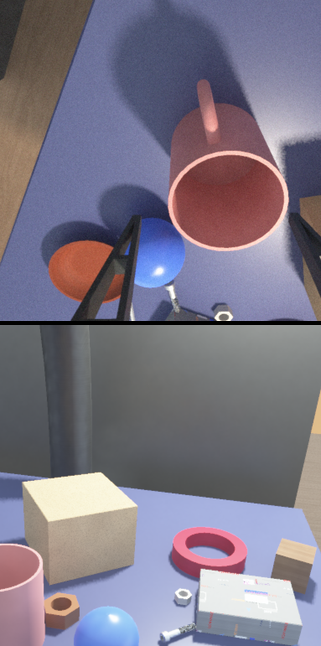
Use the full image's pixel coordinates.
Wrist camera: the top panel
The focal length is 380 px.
- How far away does the bowl @ (82,270) sit from the point where this was shot in inches?
- 17.0 inches.
- depth from camera for the nut @ (223,314)
[inches]
- 18.2 inches.
- Is the ball @ (158,253) nearer to the point the photo was taken from than the bolt @ (173,295)? Answer yes or no.
- Yes.
- Based on this photo, what's the distance between the bolt @ (173,295) and the nut @ (223,314) in inches?
- 2.9 inches.
- How far would I have to move to get from the mug @ (224,184) to the bowl @ (82,270) in a straight line in inches?
- 7.5 inches.
- Is the surface at (143,86) or is the surface at (158,307) the farther one from the camera?
- The surface at (158,307).
